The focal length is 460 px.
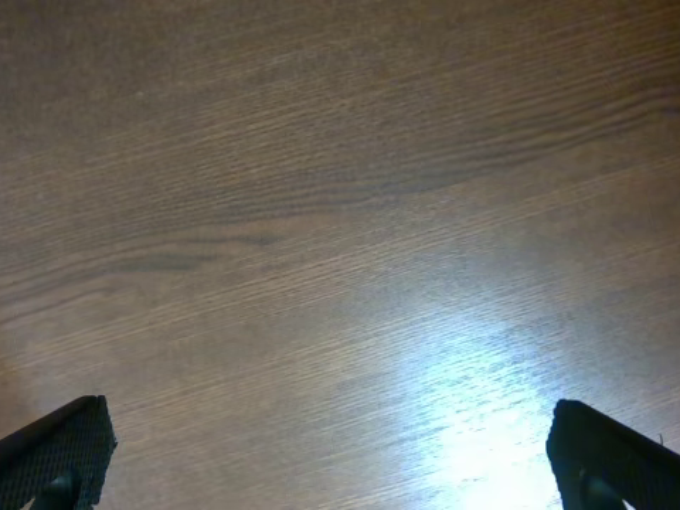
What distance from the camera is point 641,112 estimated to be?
285 millimetres

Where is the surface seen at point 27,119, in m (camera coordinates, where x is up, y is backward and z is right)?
(0.073, -0.239, -0.167)

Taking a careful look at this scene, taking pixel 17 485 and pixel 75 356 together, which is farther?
pixel 75 356

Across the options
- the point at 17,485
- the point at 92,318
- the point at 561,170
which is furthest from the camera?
the point at 561,170

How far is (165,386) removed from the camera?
10.73 inches

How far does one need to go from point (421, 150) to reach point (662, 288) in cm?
18.8

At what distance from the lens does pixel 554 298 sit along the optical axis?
0.975ft

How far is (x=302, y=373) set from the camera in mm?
282

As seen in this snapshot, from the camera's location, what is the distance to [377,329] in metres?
0.284

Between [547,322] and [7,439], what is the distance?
0.969 feet

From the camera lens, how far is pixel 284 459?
29.0 cm

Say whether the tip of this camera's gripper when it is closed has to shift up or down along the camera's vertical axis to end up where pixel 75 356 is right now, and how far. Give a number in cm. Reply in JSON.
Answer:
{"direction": "down", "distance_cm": 2.5}

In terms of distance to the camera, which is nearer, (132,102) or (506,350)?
(132,102)

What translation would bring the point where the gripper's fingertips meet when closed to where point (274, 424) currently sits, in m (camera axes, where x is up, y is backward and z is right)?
(-0.071, -0.191, -0.038)

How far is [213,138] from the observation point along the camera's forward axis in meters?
0.254

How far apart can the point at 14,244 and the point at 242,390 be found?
0.504 ft

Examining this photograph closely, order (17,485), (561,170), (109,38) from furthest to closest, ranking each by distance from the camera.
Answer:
(561,170)
(109,38)
(17,485)

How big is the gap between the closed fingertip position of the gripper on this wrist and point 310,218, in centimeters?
18.2

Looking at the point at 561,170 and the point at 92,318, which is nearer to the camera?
the point at 92,318

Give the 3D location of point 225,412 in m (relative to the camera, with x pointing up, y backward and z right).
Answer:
(-0.097, -0.280, -0.070)

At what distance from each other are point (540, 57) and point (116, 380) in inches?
12.37

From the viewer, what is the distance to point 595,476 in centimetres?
8.1

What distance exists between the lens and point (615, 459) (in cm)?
7.5

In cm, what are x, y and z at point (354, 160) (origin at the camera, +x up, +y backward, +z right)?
(5.4, -26.6, 0.9)

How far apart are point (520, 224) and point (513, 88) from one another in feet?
0.265

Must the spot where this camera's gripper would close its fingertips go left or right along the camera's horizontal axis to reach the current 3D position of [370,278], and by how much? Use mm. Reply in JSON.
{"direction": "right", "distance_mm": 21}

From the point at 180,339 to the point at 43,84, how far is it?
158 millimetres
